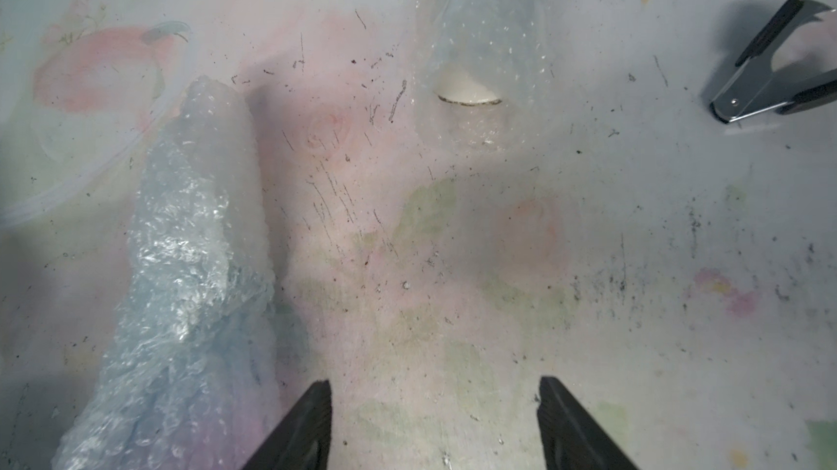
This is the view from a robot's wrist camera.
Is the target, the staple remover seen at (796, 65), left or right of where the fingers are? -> Right.
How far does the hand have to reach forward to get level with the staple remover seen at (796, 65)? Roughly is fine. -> 12 centimeters.
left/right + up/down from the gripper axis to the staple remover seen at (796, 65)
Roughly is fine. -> Right by 19 centimeters / up by 7 centimeters.
